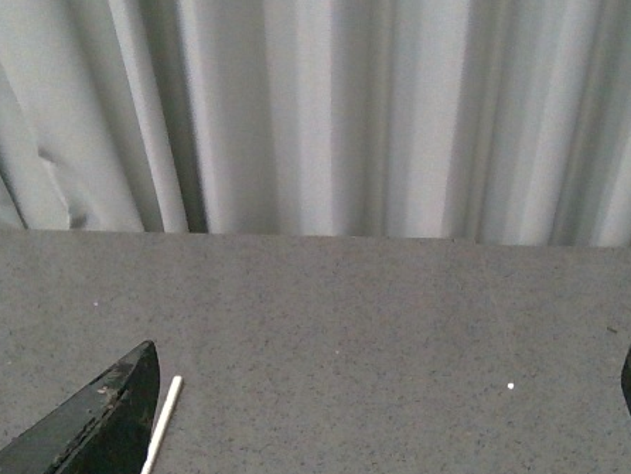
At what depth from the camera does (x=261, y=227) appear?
2.427ft

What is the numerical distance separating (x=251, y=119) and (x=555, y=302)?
391mm

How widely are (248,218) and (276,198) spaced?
45 millimetres

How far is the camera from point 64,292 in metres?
0.604

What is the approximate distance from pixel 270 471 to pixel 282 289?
22.2 cm

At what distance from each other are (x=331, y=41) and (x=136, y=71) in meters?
0.209

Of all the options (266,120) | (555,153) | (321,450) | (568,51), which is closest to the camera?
(321,450)

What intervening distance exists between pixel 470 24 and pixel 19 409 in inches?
21.51

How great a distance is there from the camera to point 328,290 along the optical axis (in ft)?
1.964

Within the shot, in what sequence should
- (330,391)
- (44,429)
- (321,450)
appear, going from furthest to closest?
1. (330,391)
2. (321,450)
3. (44,429)

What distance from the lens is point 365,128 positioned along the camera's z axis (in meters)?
0.657

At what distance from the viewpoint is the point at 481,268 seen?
0.627 metres

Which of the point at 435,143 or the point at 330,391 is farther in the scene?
the point at 435,143

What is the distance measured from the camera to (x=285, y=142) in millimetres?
681

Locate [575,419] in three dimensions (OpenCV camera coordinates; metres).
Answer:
(0.207, 0.145, 0.441)

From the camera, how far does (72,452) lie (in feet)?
0.240

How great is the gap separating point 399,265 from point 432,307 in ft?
0.272

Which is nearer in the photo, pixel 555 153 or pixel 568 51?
pixel 568 51

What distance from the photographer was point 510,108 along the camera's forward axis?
63.4 centimetres

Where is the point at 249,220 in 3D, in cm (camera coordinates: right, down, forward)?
(-8.4, -2.2, 72.6)

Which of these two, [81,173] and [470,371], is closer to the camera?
[470,371]

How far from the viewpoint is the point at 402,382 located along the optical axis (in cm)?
48.0

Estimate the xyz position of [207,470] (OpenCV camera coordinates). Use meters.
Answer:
(-0.079, 0.170, 0.414)
